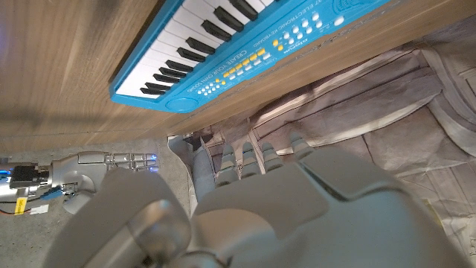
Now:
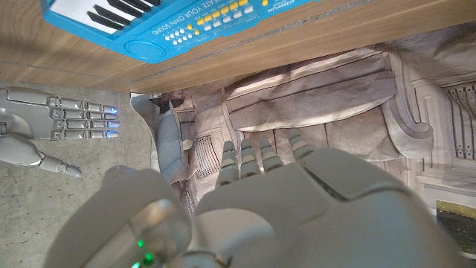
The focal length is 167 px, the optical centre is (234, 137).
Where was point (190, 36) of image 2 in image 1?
[217, 86]
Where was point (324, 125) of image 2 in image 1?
[362, 136]
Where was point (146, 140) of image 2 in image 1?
[183, 177]
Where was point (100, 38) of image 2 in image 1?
[147, 103]
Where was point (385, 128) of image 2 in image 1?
[440, 129]
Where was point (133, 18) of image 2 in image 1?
[172, 84]
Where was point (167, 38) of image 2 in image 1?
[199, 92]
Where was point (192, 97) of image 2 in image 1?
[220, 130]
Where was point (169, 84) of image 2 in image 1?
[199, 123]
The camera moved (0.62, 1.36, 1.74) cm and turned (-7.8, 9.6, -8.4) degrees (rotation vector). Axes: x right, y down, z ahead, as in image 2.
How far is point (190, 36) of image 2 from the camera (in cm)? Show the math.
Same point in image 1: (217, 86)
Lens distortion: small, but non-square pixels can throw off triangulation
Estimated depth ≈ 24.6 cm
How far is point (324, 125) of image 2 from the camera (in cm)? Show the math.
Same point in image 1: (362, 136)
Lens distortion: small
With the camera's turn undone = (362, 136) rotated by (7.8, -9.6, 8.4) degrees = (323, 129)
Disparity in y = 129 - 125 = 4 px, too small to triangulate
Estimated depth ≈ 59.9 cm
